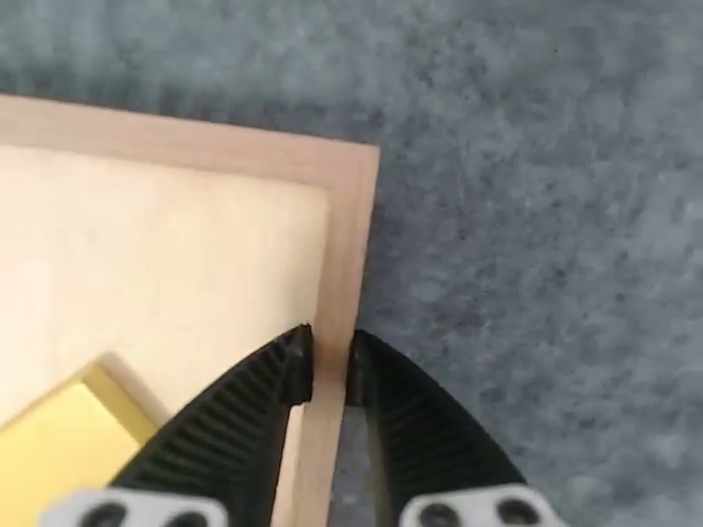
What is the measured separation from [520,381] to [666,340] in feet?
0.141

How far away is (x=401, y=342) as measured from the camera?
0.448 ft

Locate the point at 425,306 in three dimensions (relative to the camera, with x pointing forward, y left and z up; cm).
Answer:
(13.5, -2.2, -1.3)

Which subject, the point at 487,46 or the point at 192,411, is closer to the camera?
the point at 192,411

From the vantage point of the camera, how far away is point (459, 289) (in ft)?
0.441

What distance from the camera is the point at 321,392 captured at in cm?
12.4

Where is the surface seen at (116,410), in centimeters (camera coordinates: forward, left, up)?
(12.7, 5.8, -3.9)

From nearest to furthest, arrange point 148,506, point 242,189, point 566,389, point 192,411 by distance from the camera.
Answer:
point 148,506 < point 192,411 < point 242,189 < point 566,389

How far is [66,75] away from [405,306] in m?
0.100

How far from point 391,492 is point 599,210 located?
9.4 cm

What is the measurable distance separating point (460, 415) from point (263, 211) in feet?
0.214

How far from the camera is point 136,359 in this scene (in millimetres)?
131

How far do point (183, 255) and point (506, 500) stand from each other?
0.294 feet

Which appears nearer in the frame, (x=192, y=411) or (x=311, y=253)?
(x=192, y=411)

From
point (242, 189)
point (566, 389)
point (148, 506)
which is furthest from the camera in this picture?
point (566, 389)

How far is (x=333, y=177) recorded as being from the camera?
0.110 metres

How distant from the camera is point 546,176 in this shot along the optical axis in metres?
0.130

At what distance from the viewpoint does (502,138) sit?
0.416 ft

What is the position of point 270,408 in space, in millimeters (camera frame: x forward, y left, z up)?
(96, 15, -29)

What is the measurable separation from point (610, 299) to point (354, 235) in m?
0.077

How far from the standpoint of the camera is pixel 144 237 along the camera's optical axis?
0.405 feet

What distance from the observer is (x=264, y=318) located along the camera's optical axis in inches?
5.11

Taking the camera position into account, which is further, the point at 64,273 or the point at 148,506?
the point at 64,273
